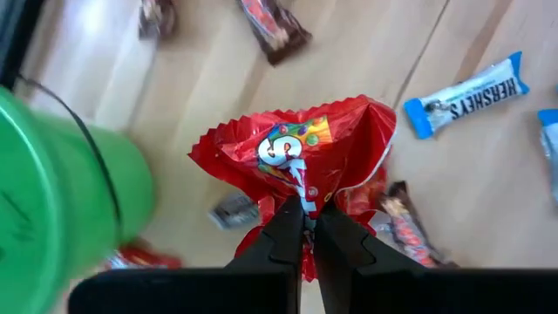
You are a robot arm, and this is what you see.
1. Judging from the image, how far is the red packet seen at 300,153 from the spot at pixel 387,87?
0.189 m
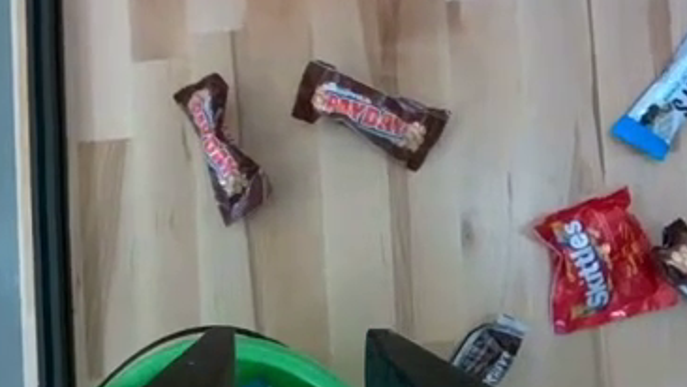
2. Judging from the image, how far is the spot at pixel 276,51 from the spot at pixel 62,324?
0.243 m
